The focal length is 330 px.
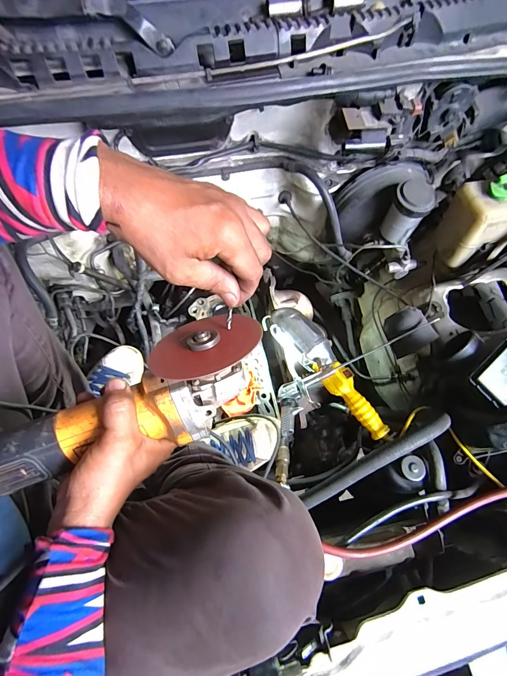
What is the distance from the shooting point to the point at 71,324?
2.626ft

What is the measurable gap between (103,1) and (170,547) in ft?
1.999

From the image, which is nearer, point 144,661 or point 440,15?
point 144,661

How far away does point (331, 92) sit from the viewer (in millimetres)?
507

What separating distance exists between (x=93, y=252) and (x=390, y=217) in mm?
618

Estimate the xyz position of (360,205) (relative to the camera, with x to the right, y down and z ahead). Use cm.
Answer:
(21.2, -24.5, 67.6)

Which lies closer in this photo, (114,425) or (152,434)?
(114,425)

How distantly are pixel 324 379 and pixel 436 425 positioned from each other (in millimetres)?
208

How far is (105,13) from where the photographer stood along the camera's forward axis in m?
0.474

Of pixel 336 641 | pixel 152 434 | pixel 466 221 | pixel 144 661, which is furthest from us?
pixel 466 221

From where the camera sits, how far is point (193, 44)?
0.471 m

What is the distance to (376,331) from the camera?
814 millimetres

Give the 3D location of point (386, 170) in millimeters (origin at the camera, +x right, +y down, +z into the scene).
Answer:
(251, -301, 656)

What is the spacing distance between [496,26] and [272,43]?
1.196 ft

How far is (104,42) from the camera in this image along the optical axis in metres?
0.462

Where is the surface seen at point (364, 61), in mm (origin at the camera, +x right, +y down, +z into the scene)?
(160, -383, 525)

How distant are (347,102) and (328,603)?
819 millimetres

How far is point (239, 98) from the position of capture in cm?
48.8

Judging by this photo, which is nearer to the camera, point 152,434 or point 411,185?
point 152,434

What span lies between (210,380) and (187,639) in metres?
0.187

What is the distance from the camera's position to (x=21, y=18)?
46.3 cm

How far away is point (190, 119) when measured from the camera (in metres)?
0.545

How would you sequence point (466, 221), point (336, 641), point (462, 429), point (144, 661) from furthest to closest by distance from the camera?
1. point (466, 221)
2. point (462, 429)
3. point (336, 641)
4. point (144, 661)
